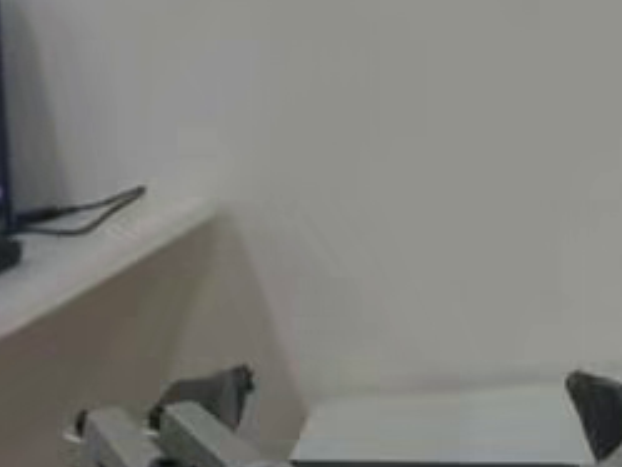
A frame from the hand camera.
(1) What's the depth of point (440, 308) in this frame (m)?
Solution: 0.753 m.
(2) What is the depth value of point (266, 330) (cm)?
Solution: 80.9 cm.
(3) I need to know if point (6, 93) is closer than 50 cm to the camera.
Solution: No.
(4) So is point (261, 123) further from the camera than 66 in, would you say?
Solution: No.
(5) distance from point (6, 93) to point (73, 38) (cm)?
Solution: 8.2 cm.
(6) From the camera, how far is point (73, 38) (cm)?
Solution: 81.0 cm.
